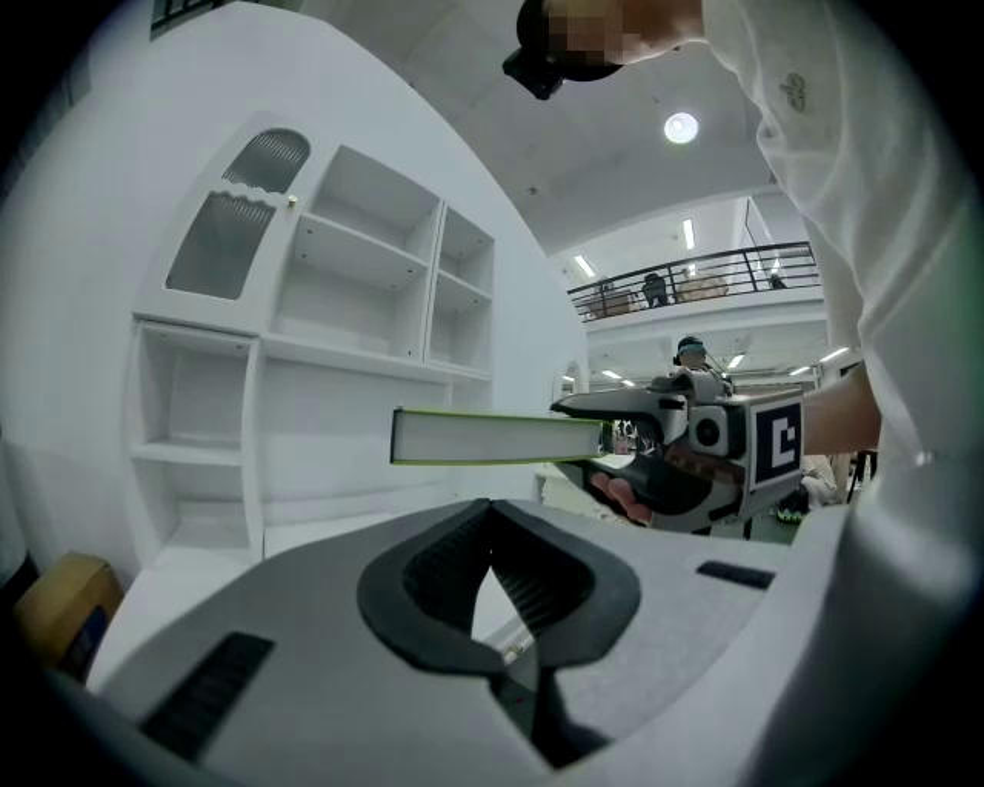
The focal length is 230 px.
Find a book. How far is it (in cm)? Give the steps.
Location: (494, 437)
Endpoints: (495, 415), (495, 463)
Size in pixels = 463 - 415 = 48 px
True size: about 2.9 cm
Depth = focal length * true size / size in pixels = 230 * 2.9 / 48 = 13.9 cm
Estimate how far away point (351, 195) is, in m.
0.616
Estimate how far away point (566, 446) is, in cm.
15.5
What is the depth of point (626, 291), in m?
3.736
